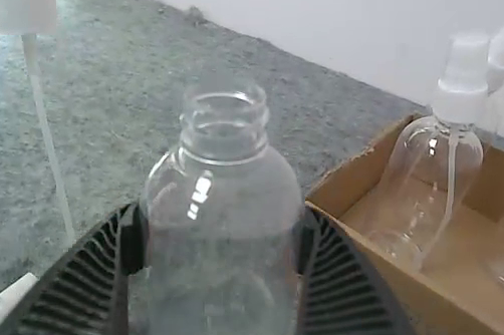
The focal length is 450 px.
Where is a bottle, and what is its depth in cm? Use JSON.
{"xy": [222, 203], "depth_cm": 11.2}
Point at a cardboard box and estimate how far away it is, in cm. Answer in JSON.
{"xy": [468, 319], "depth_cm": 19.6}
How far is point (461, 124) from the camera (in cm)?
22.1
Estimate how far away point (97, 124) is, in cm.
37.1
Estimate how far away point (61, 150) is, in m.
0.34
